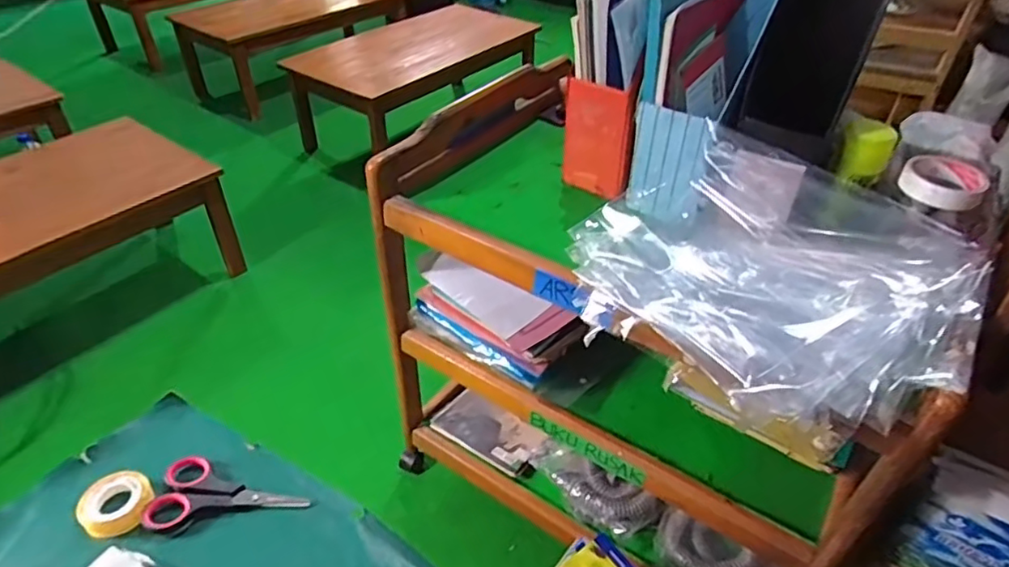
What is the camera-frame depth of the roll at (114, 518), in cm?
44.3
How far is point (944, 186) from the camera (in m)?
0.695
